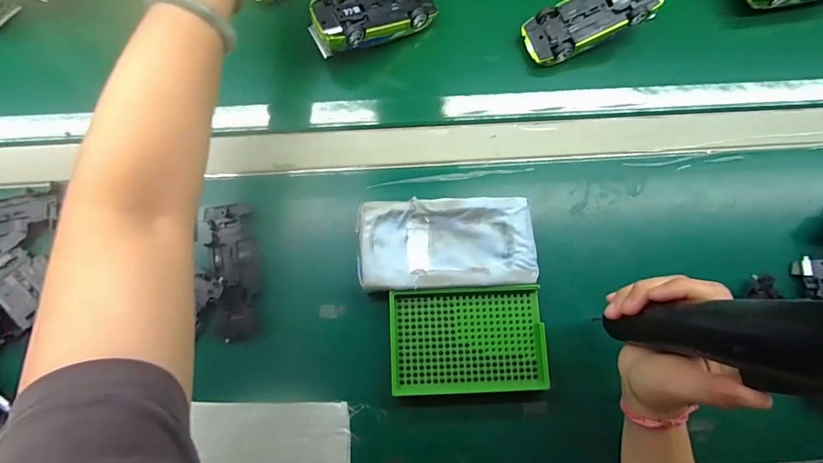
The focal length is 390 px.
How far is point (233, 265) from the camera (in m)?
0.367
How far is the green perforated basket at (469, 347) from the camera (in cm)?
35.6
